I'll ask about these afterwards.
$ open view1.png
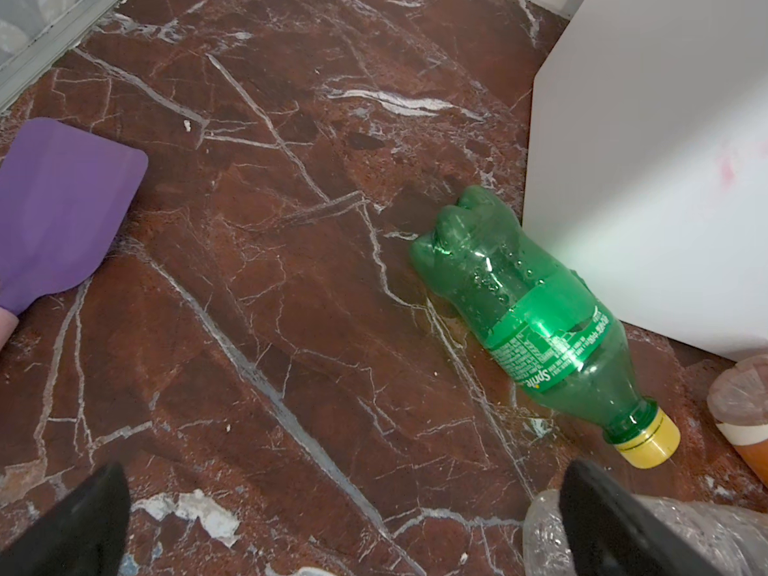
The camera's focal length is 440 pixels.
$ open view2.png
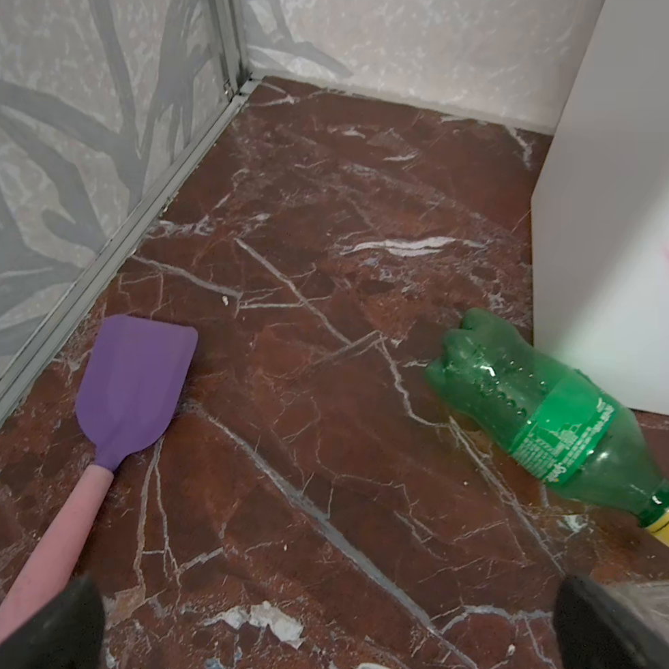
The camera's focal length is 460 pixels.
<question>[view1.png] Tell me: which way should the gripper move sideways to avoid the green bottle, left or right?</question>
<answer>Left</answer>
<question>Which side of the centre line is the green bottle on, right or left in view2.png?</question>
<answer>Right</answer>
